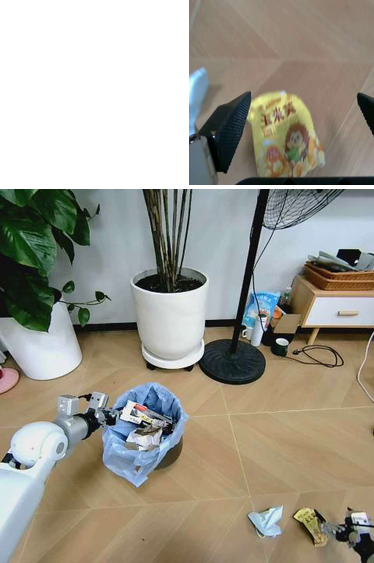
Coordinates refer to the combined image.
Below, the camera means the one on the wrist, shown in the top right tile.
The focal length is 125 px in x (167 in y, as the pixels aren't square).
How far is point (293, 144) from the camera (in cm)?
19.2
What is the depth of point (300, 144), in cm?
19.5
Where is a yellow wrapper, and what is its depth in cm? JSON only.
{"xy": [286, 138], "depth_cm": 19.1}
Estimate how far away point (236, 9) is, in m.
0.297
